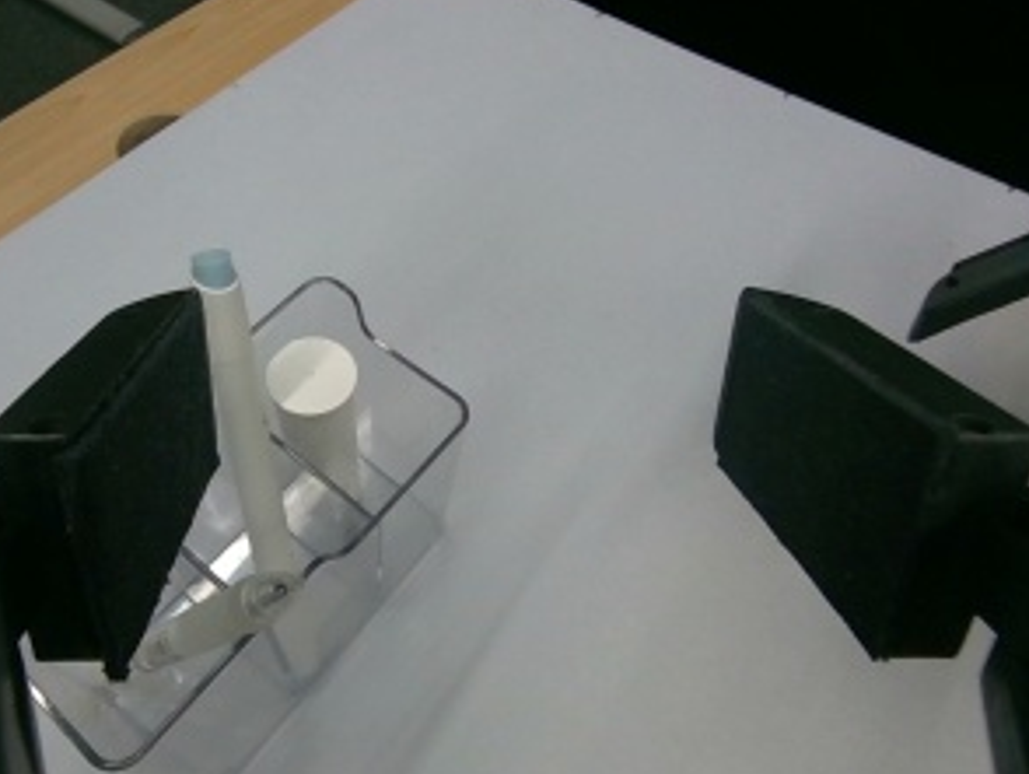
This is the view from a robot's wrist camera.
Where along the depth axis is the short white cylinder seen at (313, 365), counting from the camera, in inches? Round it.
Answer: roughly 9 in
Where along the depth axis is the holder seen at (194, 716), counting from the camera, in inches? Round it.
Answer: roughly 7 in
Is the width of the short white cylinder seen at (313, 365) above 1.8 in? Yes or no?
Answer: no
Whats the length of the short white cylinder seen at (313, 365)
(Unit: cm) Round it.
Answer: roughly 4 cm
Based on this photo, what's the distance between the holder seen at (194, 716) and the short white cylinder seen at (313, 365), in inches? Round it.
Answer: roughly 4 in
